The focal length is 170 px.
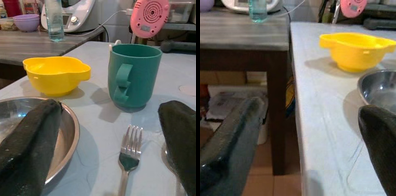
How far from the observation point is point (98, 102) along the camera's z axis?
300 mm

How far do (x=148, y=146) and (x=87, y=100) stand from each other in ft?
0.446

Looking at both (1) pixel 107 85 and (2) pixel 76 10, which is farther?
(2) pixel 76 10

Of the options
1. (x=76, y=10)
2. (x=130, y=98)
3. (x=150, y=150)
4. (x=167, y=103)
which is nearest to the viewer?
(x=167, y=103)

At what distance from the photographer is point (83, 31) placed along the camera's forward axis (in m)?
0.866

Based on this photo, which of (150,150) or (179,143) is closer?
(179,143)

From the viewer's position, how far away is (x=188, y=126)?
7.3 centimetres

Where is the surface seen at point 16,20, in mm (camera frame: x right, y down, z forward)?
(-434, -410, 857)

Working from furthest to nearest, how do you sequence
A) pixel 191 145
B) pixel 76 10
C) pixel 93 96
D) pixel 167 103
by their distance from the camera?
pixel 76 10 → pixel 93 96 → pixel 167 103 → pixel 191 145

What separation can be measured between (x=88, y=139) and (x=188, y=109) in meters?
0.155

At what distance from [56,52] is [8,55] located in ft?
0.507

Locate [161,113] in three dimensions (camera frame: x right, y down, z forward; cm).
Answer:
(3.8, 0.9, 9.9)

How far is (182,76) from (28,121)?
416 millimetres

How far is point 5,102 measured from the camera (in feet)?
0.743

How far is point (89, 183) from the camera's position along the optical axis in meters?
0.166

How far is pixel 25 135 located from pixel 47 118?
1.6 cm

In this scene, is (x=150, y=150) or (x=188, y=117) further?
(x=150, y=150)

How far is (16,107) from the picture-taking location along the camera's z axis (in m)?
0.233

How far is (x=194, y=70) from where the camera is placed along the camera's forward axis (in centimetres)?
44.0

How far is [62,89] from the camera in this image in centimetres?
29.1

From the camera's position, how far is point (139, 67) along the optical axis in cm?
21.9

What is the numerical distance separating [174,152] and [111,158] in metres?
0.119

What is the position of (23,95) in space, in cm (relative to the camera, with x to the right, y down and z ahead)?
(-14.5, -0.6, 31.9)
